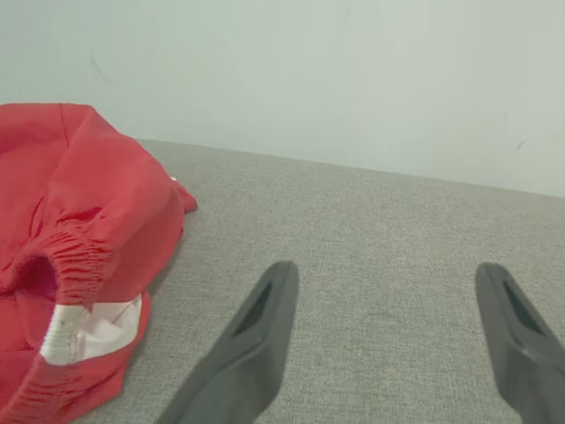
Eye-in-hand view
**So how far away from us is the spot at pixel (307, 229) in this picture? [millimetres] Tell me briefly.**
It's roughly 331 millimeters from the lens.

**Between the spot at pixel (450, 242) and the spot at pixel (300, 36), what's closest to the camera? Tell me briefly.**
The spot at pixel (450, 242) is nearer the lens.

**What distance is the spot at pixel (83, 325) from the camera at? [millimetres] Tell me briefly.**
Its depth is about 196 millimeters.

**Estimate how far the spot at pixel (300, 36) lies from the spot at pixel (96, 93) in the physical scene. [millimetres] Tell me briefly.**
Straight line: 294 millimeters.

**From this vantage point, how far off is the spot at pixel (508, 199)? [millimetres] Tell me briefly.**
412 millimeters or so.

